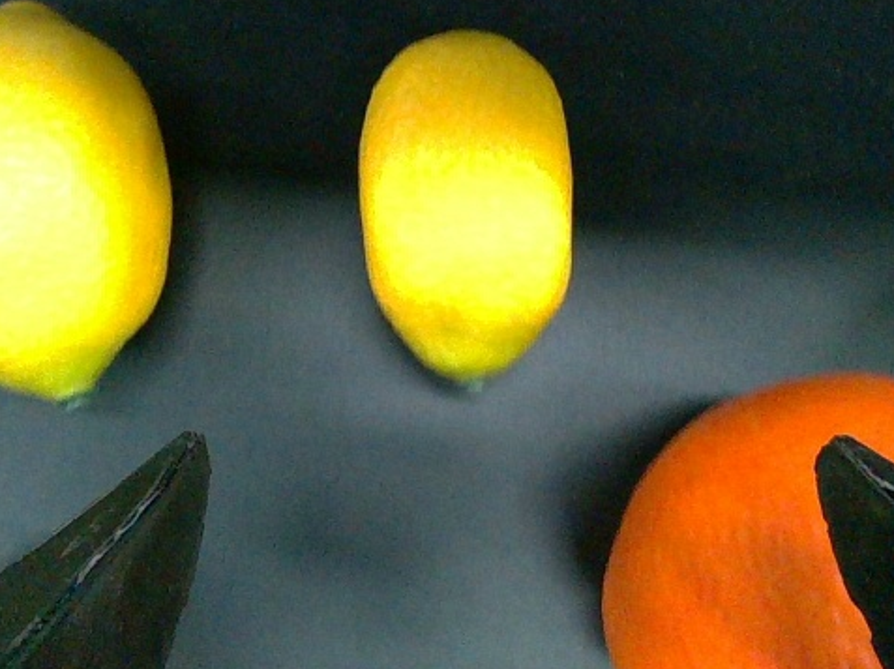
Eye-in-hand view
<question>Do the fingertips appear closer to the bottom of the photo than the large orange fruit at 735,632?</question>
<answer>no</answer>
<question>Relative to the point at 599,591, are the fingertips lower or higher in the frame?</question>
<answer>higher</answer>
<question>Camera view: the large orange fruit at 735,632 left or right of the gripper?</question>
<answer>right</answer>
